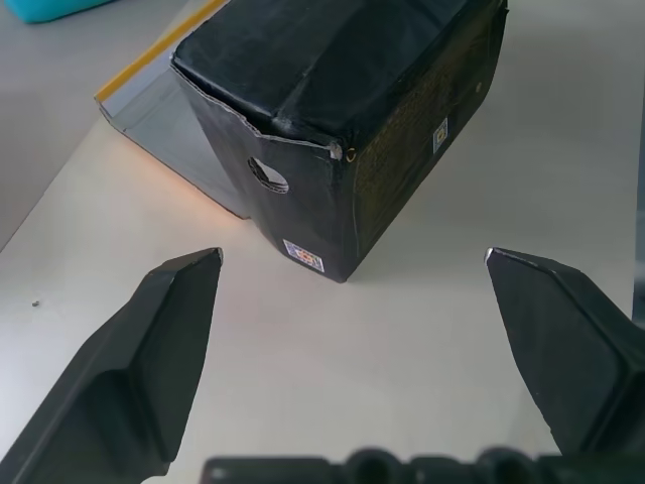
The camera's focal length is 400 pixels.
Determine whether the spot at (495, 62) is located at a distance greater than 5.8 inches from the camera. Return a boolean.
true
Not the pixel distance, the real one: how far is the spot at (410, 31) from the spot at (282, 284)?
around 5.6 inches
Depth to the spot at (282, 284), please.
around 8.9 inches
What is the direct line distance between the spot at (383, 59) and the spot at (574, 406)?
around 4.7 inches
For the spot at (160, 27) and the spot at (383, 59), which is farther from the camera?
the spot at (160, 27)
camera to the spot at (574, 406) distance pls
around 2.7 inches
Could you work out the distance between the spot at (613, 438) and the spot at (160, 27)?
around 14.3 inches
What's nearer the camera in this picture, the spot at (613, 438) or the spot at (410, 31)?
the spot at (613, 438)
